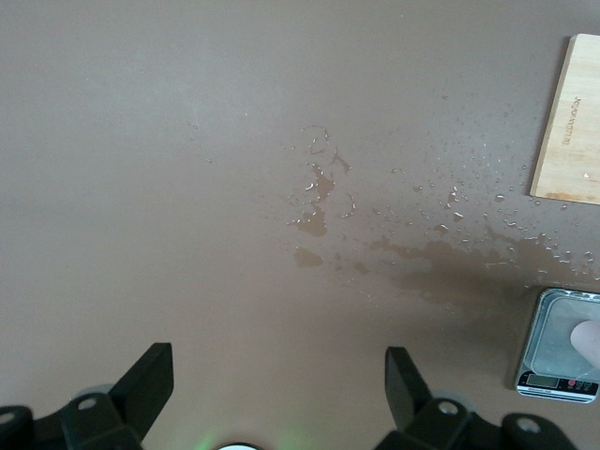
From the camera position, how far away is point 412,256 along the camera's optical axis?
0.611 meters

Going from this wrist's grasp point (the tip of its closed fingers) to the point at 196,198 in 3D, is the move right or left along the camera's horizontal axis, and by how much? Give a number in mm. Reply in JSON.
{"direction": "left", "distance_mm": 164}

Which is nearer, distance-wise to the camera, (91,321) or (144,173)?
(144,173)

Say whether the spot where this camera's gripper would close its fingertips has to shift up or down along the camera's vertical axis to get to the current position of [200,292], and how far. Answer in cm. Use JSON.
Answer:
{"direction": "down", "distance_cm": 4.9}

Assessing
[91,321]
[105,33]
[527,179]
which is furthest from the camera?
[91,321]

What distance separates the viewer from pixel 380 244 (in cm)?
60.7

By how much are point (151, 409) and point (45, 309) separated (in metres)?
0.654

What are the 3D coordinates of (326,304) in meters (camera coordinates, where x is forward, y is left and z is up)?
(0.631, -0.041, -0.130)

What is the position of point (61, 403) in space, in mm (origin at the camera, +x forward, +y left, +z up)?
(679, 456, -329)

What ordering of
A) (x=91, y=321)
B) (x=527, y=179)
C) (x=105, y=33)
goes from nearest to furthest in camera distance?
(x=105, y=33)
(x=527, y=179)
(x=91, y=321)

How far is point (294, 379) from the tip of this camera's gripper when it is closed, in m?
0.542

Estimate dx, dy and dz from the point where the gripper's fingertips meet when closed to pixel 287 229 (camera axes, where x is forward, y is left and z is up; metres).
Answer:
(0.440, 0.016, 0.062)

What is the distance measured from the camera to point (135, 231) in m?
0.608

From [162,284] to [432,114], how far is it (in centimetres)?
52.6

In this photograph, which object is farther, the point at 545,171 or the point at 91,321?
the point at 91,321

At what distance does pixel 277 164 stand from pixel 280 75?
0.135 meters

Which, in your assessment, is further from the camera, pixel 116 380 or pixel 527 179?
pixel 116 380

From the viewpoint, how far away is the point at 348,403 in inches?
26.44

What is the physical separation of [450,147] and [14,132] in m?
0.695

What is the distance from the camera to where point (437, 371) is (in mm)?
655

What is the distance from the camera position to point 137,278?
2.054 ft

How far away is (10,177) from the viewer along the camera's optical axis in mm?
592

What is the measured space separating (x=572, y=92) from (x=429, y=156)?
8.82 inches

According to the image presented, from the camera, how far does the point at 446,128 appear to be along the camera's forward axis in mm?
566

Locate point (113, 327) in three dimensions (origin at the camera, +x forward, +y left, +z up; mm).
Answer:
(646, 339, -177)

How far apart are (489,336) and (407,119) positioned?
0.404m

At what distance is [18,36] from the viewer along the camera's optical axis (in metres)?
0.546
